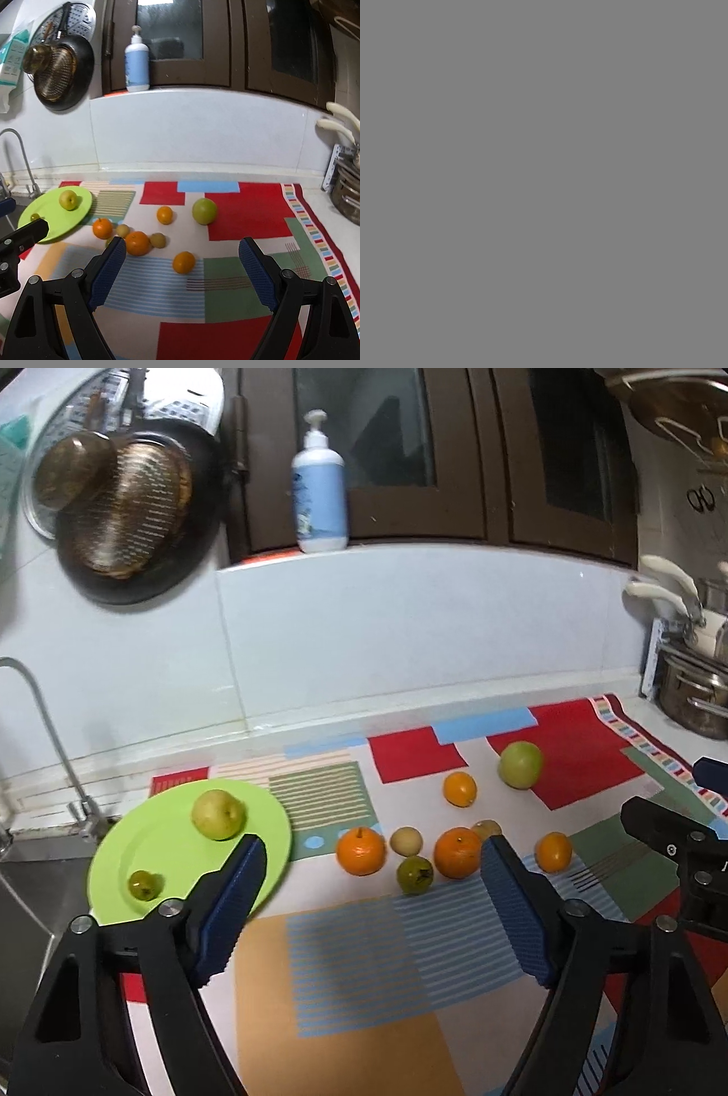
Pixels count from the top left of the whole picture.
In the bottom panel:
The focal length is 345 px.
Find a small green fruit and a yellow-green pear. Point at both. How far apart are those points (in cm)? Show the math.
Small green fruit: at (415, 874), depth: about 24.3 cm
Yellow-green pear: at (217, 814), depth: about 28.9 cm
Offset across the image: about 17.7 cm
Depth offset = 28.9 - 24.3 = 4.6 cm
Total distance = sqrt(offset across the image^2 + depth offset^2) = sqrt(17.7^2 + 4.6^2) = 18.3 cm
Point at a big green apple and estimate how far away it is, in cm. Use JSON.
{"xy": [519, 764], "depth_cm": 33.3}
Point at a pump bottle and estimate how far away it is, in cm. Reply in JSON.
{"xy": [318, 488], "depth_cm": 29.9}
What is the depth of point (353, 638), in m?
0.397
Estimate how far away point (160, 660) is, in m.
0.347
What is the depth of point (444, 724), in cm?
44.9
